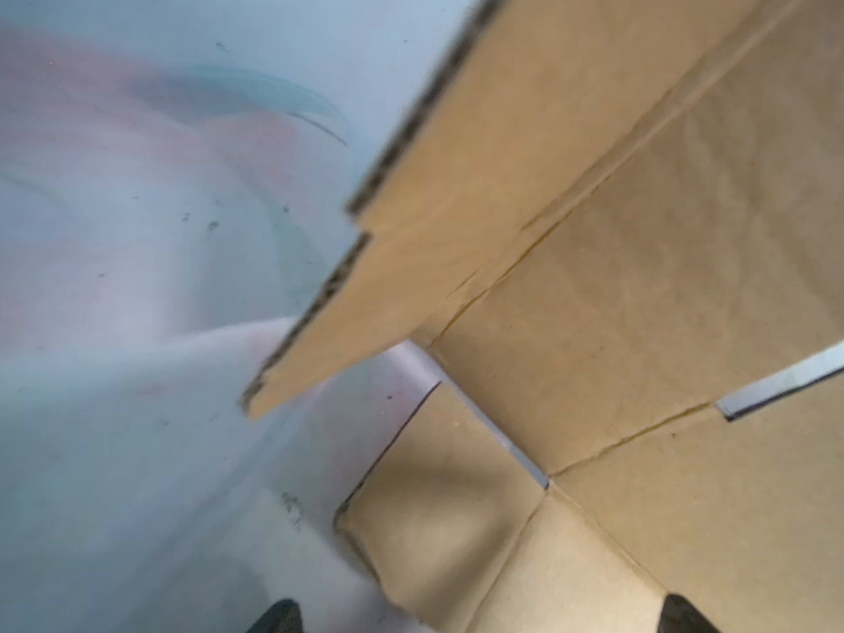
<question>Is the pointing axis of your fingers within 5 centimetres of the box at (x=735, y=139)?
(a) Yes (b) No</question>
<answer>(b)</answer>
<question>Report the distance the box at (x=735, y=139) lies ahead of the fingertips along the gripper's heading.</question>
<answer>1.9 centimetres</answer>
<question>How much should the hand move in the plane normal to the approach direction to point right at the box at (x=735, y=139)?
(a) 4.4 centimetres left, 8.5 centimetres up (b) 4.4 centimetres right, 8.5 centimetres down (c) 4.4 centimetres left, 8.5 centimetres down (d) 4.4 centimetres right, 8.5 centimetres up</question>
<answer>(d)</answer>
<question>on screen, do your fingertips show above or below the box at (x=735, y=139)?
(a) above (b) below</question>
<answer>(b)</answer>
